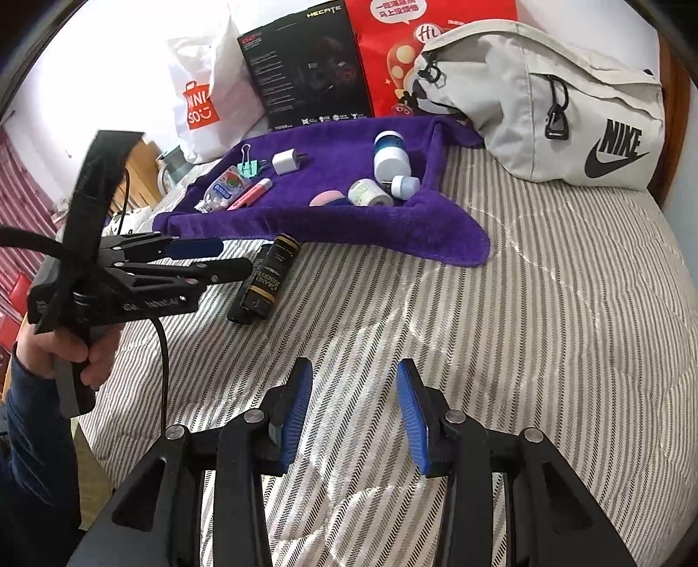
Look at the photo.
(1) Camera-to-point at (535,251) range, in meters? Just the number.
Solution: 0.181
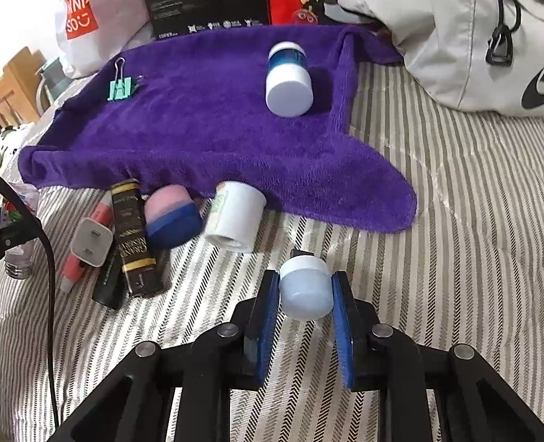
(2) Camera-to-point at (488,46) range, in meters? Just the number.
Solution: 0.123
